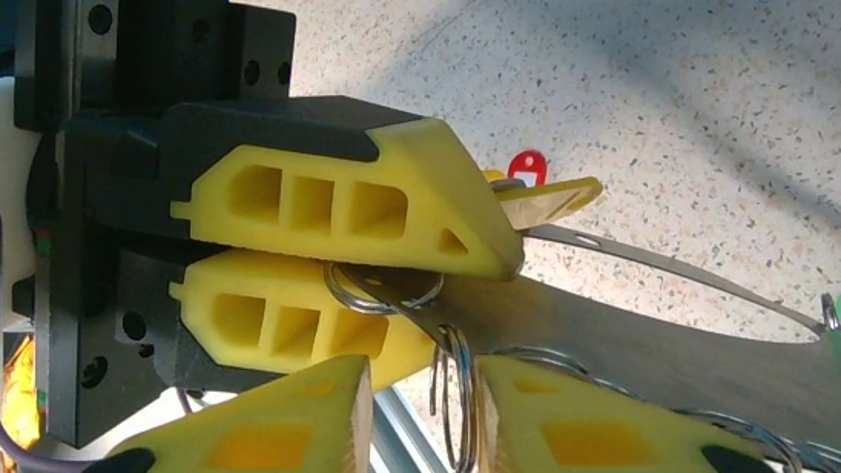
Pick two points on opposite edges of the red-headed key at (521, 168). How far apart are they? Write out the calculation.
Actual size ~ 2.1 cm
Endpoints: (508, 168), (547, 168)
Size in pixels = 547 - 508 = 39 px
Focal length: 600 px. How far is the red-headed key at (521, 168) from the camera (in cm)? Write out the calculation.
Depth = focal length * actual size / size in pixels = 600 * 2.1 / 39 = 32.3 cm
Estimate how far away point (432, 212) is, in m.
0.11
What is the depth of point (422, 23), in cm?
40.7
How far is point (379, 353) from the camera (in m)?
0.12
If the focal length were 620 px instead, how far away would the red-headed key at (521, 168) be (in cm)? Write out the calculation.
Depth = focal length * actual size / size in pixels = 620 * 2.1 / 39 = 33.4 cm
